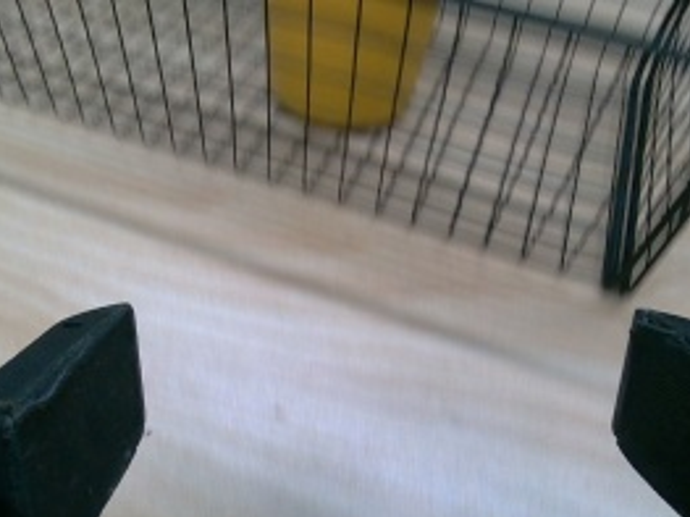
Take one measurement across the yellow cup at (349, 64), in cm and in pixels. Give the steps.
True size ~ 5.6 cm
Opposite edges: (271, 64), (421, 64)
Apparent size = 421 - 271 = 150 px
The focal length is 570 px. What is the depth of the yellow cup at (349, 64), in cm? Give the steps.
Distance = focal length * true size / apparent size = 570 * 5.6 / 150 = 21.3 cm
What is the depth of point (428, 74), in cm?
25.5
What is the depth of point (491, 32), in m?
0.270
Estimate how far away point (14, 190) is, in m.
0.200
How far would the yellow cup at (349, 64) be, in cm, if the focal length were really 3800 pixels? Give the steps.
Distance = focal length * true size / apparent size = 3800 * 5.6 / 150 = 141.9 cm
